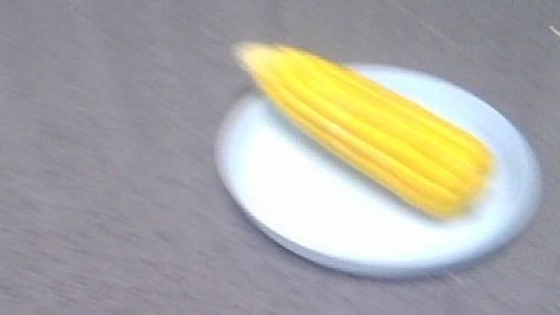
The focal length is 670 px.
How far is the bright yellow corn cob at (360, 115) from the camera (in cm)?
40.5
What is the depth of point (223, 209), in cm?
42.5
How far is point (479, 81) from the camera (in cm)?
50.4
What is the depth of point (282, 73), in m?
0.444
